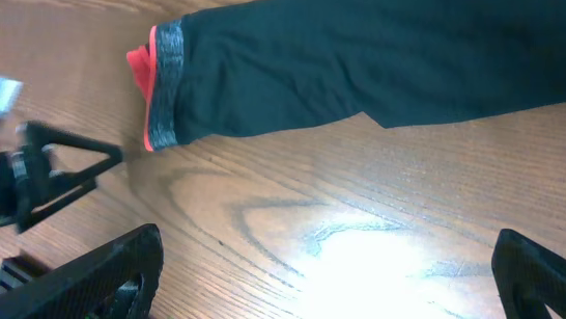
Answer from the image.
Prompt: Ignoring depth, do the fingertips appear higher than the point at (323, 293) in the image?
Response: yes

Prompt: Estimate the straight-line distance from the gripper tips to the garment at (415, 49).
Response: 268 millimeters

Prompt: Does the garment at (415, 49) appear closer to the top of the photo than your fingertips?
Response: yes

